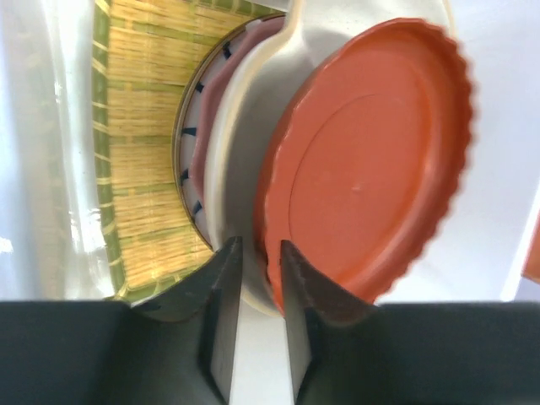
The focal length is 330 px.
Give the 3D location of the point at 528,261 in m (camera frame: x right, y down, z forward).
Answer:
(0.280, 0.058, 0.344)

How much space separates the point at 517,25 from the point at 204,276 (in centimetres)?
28.7

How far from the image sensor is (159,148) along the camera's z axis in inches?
8.92

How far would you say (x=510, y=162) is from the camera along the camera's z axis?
267mm

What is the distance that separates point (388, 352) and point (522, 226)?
1.013 ft

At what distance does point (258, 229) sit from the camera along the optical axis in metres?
0.154

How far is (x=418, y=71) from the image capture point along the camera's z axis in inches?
7.29

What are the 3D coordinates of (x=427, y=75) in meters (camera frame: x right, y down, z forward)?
(0.095, -0.075, 0.190)

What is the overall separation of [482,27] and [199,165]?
0.237 metres

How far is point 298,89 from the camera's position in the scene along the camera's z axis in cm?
14.7

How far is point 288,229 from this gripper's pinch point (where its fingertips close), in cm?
2.6

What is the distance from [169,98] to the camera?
0.220m

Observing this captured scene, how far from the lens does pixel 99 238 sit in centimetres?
22.2

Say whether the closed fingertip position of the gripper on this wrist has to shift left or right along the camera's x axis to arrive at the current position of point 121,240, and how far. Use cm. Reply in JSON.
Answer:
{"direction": "left", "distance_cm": 9.4}

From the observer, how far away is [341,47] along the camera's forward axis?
14.8 centimetres

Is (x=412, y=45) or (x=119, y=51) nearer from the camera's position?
(x=412, y=45)

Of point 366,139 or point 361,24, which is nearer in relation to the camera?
point 361,24

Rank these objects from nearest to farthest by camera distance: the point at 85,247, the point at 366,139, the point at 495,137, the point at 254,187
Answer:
1. the point at 254,187
2. the point at 366,139
3. the point at 85,247
4. the point at 495,137

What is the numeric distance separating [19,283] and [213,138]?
0.206 meters

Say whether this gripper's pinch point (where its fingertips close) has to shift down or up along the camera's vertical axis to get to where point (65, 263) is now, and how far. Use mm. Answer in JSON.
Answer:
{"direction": "down", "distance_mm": 23}

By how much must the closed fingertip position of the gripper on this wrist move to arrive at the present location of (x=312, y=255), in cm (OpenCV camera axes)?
(3.0, 1.1, 4.3)

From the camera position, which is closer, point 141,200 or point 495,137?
point 141,200

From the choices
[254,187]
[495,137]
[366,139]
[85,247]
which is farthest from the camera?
[495,137]

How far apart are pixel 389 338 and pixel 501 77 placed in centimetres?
31.1

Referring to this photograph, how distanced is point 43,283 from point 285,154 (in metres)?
0.214

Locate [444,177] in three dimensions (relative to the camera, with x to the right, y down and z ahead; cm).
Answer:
(12.9, -2.0, 23.4)

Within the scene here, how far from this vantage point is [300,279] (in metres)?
0.093
